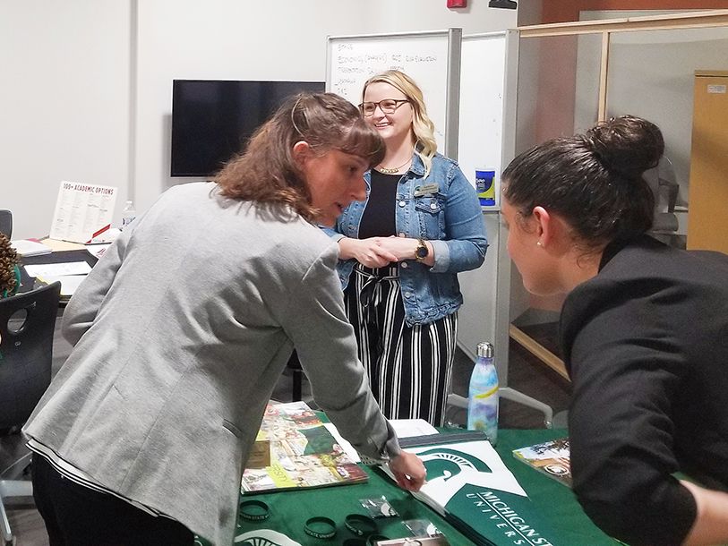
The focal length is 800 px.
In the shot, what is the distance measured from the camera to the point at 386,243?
7.72 ft

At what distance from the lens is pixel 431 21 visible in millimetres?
5016

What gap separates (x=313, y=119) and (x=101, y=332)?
0.49 metres

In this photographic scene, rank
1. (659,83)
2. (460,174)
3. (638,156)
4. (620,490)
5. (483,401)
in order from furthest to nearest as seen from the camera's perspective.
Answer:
(659,83)
(460,174)
(483,401)
(638,156)
(620,490)

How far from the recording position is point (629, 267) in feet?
3.41

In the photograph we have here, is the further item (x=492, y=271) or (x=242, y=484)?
(x=492, y=271)

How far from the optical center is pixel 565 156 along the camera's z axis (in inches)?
45.1

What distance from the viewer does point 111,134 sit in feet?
17.9

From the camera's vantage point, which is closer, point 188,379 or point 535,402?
point 188,379

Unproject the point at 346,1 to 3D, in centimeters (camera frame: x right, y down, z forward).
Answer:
(-13, -195, 574)

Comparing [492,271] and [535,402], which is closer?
[535,402]

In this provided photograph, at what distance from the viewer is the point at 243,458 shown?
4.29ft

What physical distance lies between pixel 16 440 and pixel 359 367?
8.61 feet

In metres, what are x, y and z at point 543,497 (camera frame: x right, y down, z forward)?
(0.34, 0.43, 1.52)

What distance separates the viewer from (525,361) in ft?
15.4

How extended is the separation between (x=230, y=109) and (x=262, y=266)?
4438mm

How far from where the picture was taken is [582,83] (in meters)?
3.96

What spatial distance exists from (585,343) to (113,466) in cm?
72

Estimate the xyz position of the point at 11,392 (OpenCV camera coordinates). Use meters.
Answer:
(-1.17, 0.39, 2.64)

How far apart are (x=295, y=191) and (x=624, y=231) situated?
20.8 inches

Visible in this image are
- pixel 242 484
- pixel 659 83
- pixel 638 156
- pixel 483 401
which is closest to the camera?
pixel 638 156

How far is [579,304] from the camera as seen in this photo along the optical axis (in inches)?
40.2

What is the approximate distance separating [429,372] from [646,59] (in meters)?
2.17
